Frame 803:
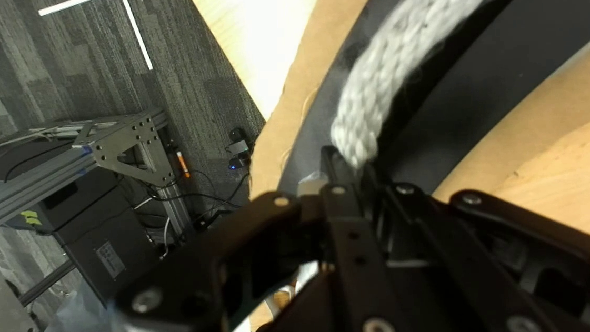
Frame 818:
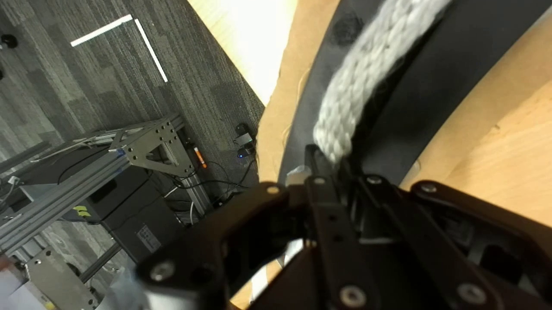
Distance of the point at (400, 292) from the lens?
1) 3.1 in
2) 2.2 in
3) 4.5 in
1)
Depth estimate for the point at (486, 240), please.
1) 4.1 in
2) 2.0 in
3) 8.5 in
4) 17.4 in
1)
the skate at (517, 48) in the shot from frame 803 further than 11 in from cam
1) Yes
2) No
2)
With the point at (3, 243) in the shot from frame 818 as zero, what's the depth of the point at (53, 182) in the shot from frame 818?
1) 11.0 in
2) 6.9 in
1)
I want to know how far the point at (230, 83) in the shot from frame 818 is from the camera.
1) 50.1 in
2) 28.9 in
1)
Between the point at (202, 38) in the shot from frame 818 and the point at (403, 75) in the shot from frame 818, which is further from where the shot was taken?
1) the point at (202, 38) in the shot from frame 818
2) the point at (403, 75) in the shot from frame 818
1)
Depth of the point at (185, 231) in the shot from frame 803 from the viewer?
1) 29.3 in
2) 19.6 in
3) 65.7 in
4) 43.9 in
3)
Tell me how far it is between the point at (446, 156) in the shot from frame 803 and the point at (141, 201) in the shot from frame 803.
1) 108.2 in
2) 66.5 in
2)
